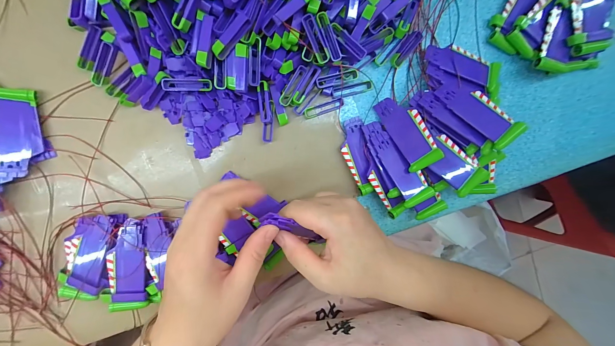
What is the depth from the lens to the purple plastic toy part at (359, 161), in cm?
30.5
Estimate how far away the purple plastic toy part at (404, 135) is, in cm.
29.2
